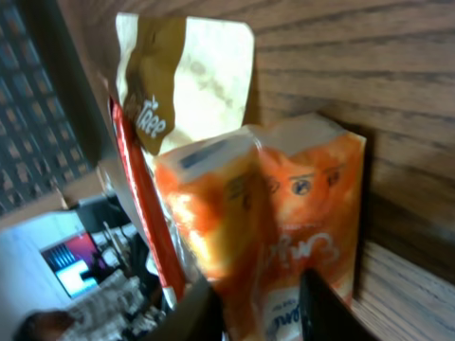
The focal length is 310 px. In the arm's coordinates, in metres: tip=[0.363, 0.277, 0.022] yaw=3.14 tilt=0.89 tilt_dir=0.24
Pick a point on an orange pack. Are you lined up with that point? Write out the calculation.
Orange pack: pixel (259, 186)
Going straight down, the gripper lands at: (331, 234)
Offset right in the image ≈ 0.000 m
Offset up in the image ≈ 0.038 m
Image right, in the arm's axes = (cos(yaw), sin(yaw)) = (cos(3.14), sin(3.14)) = (-1.000, 0.002)
Image up, in the arm's axes = (-sin(yaw), cos(yaw)) = (-0.002, -1.000)
Move = offset right × image right + offset up × image up = 0.000 × (-1.000, 0.002) + 0.038 × (-0.002, -1.000) = (0.000, -0.038) m
Goal = tip + move = (0.363, 0.277) + (0.000, -0.038) = (0.363, 0.239) m
Distance to move = √(0.000² + (-0.038)²) = 0.038 m
Lined up (within 0.02 m)? 0.038 ≥ 0.02, so no
